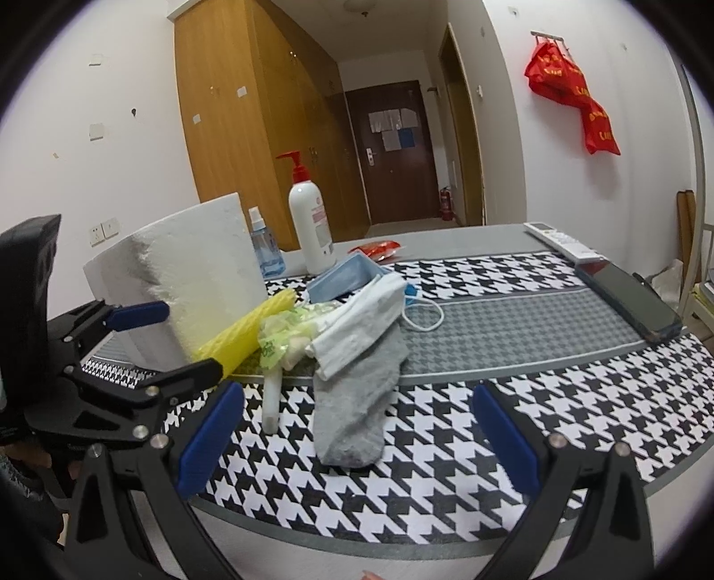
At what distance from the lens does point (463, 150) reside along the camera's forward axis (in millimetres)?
2205

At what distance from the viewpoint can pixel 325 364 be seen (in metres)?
0.188

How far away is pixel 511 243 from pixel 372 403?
0.380 m

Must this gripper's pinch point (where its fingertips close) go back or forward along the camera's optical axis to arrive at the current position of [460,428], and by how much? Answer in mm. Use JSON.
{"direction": "forward", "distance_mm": 20}

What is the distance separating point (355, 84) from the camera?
2859 millimetres

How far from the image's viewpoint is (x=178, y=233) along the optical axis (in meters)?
0.216

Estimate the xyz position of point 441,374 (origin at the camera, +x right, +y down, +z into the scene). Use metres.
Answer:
(0.063, 0.053, 0.195)

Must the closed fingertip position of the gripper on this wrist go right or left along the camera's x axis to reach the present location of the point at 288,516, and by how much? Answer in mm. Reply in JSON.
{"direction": "left", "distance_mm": 40}

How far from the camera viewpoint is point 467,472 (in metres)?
0.121

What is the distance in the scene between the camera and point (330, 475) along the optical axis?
13.8 cm

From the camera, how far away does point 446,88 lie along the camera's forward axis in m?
1.953

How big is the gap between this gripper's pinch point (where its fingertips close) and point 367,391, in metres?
0.055

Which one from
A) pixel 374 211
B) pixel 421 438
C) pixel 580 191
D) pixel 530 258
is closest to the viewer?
pixel 421 438

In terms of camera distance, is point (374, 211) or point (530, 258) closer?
point (530, 258)

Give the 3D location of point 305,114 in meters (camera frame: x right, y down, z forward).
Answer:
(-0.403, -1.445, 1.702)

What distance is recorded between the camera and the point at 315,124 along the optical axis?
6.265 ft

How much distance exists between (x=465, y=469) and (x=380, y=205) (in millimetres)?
3877

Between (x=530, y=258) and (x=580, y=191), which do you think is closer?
(x=530, y=258)

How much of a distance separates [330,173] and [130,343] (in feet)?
7.636

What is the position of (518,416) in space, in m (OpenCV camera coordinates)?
(0.055, 0.039, 0.077)

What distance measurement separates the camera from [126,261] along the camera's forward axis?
18.4cm

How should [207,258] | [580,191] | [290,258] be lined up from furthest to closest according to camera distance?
[580,191] > [290,258] > [207,258]

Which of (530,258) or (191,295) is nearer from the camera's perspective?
(191,295)

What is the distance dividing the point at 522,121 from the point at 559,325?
47.75 inches

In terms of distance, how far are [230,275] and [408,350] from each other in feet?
0.713

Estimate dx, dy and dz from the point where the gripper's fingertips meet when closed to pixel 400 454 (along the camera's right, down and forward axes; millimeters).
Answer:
(24, 53, 14)

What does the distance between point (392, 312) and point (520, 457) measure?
18.3 cm
